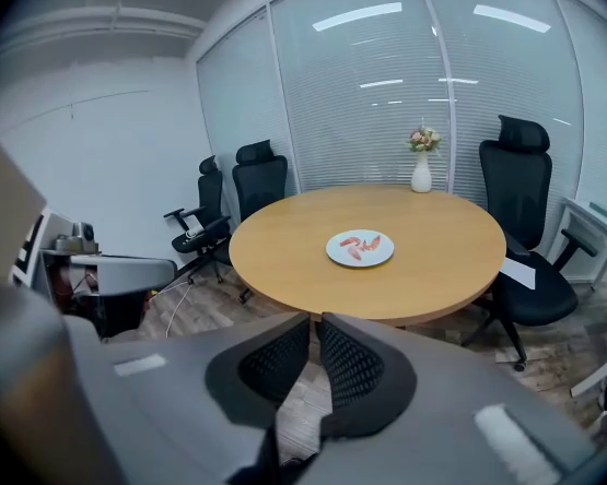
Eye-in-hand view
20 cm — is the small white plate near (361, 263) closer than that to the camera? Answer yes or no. no
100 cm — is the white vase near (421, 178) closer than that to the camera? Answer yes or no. yes
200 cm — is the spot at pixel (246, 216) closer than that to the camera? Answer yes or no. yes
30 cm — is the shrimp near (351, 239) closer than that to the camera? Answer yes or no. no
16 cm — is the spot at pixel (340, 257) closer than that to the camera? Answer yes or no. no
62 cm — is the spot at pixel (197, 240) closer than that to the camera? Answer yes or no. no
